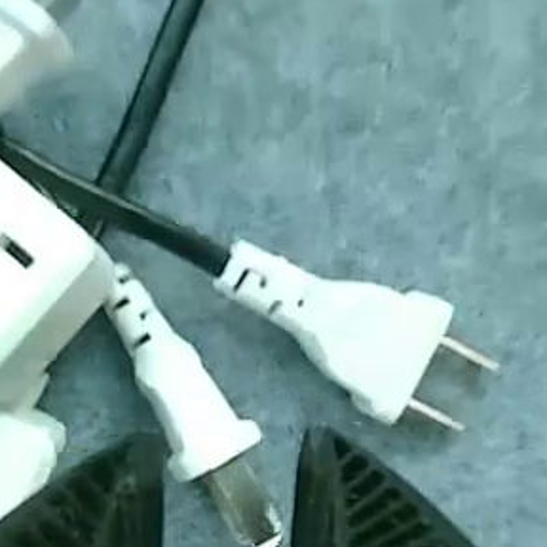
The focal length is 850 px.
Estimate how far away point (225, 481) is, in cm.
15.5
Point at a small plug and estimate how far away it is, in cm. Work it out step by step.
Pixel: (211, 437)
Edges: (110, 320), (282, 533)
Size in the image = √((282 − 110)² + (533 − 320)²) = 274 px
True size ≈ 5.2 cm
Distance = focal length × true size / size in the image = 850 × 5.2 / 274 = 16.1 cm
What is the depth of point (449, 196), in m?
0.175
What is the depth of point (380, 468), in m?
0.120
